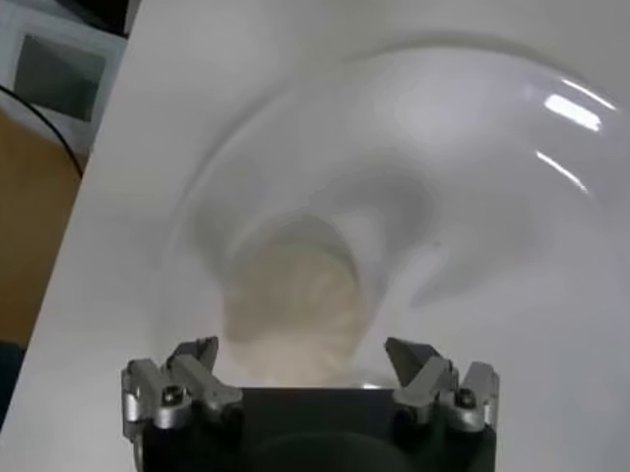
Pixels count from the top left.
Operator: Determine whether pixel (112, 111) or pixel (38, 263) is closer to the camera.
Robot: pixel (112, 111)
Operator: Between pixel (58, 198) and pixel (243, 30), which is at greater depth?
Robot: pixel (58, 198)
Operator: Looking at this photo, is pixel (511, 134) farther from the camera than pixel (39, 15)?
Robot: no
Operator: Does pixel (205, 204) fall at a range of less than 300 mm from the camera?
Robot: yes
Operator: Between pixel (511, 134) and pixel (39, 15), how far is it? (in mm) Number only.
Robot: 873
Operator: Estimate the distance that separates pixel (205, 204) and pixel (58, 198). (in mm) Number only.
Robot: 942
